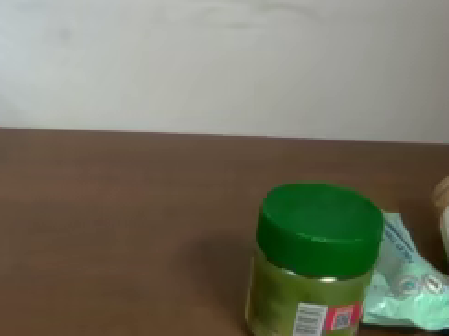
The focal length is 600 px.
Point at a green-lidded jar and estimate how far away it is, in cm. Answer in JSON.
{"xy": [319, 230], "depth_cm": 31.2}
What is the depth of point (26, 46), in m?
0.596
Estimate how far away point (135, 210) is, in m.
0.496
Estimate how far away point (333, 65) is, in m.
0.600
